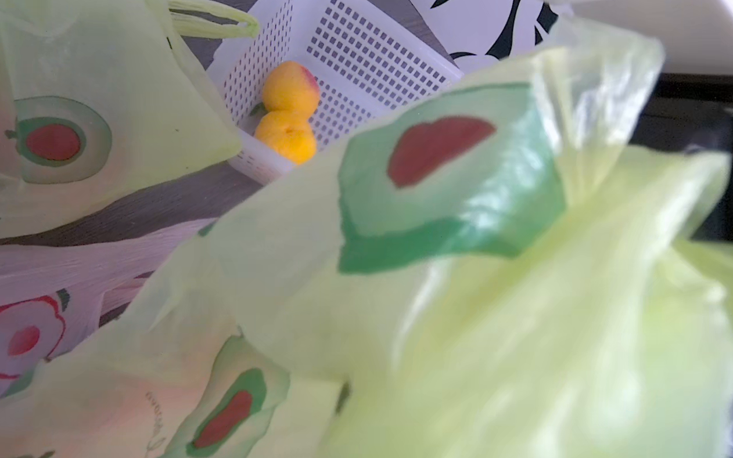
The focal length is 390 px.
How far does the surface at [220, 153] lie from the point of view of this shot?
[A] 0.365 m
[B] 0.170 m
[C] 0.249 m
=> C
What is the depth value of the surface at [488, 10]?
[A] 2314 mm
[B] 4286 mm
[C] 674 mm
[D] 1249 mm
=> C
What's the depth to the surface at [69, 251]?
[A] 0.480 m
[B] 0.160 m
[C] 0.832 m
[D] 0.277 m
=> D
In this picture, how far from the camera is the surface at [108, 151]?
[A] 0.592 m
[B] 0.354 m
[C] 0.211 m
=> C
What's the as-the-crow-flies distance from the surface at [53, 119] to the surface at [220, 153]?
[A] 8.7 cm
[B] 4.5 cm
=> A
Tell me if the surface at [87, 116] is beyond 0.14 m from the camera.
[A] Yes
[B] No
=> A
